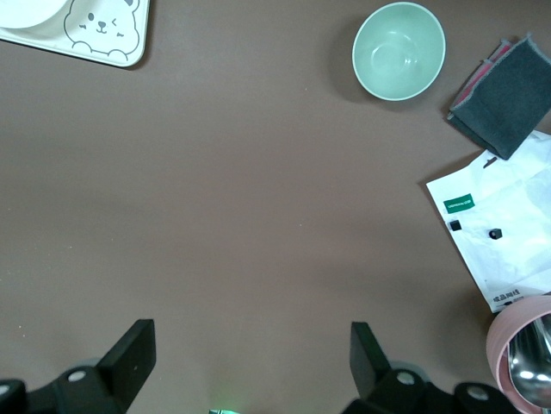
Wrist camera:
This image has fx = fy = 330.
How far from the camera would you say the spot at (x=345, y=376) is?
62.2 centimeters.
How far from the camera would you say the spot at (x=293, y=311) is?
59.5 centimeters.
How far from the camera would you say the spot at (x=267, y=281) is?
58.3 centimeters.
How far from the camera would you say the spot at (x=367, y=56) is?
47.1 centimeters.
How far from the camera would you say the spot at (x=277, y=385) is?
63.6 centimeters.
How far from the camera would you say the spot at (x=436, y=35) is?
43.3 centimeters.
